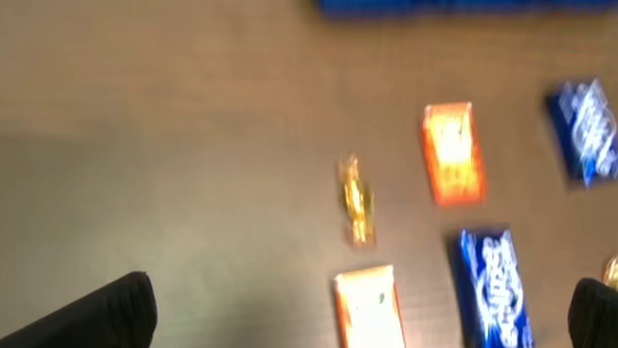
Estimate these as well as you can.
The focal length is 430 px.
If the blue packet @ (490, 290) stays perfectly still, does the gripper have to move to the right to line up with it? Return a boolean.
Answer:
true
To land on the gold candy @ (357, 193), should the blue packet move up or down on screen?
Answer:
up
To reach the blue packet, does the gold candy need to go left or right, judging by the image?
Answer:
right
Would a 40 centimetres advance along the gripper axis leave the fingertips short of the level of the gold candy? Return a boolean.
Answer:
false
If the gripper travels 20 centimetres the way it's pointing, do its fingertips pass the point level with the blue packet? Return a boolean.
Answer:
true
